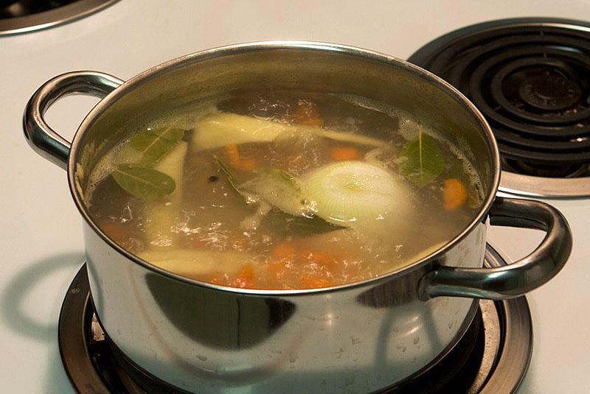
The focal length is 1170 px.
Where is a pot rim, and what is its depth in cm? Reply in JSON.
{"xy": [279, 46], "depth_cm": 66.8}
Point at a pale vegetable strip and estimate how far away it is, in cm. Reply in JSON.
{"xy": [260, 132], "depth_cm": 70.6}
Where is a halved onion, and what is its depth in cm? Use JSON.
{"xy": [355, 194], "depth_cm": 64.5}
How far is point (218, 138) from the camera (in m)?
0.704
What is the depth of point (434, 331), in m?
0.559
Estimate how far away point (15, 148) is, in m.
0.748
